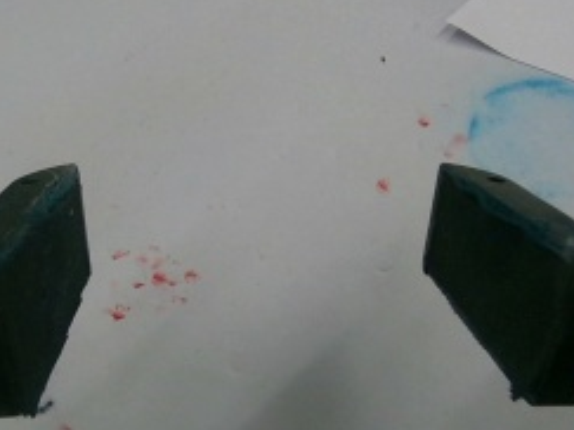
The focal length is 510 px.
Q: Check whether the distance from the camera to point <362, 206> exceeds 80 mm.
A: Yes.
Q: Let me know whether point <357, 107> is farther from the camera than 400 mm.
A: No.
Q: How far is point <362, 206> away from point <327, 407> in mm? Tell me briefly.
A: Straight-line distance, point <362, 206> to point <327, 407>: 62 mm.
Q: Tell me whether point <372, 53> is closer to the camera than point <549, 367>.
A: No.
Q: How far is point <183, 1> from where the picture was taken in mm? Use a full sentence.
A: From the viewpoint of this photo, point <183, 1> is 239 mm away.
Q: How far away from the viewer does point <435, 43> sit in mm? Use a full sentence.
A: Point <435, 43> lies at roughly 198 mm from the camera.
Q: What distance separates point <327, 407> from the camera in mm? Use a full sentence.
A: The estimated depth of point <327, 407> from the camera is 130 mm.
Q: Tell me the distance between point <549, 367> and point <357, 107>. (Unit: mm) Use a full sentence.
A: Measured in 3D, the distance from point <549, 367> to point <357, 107> is 121 mm.
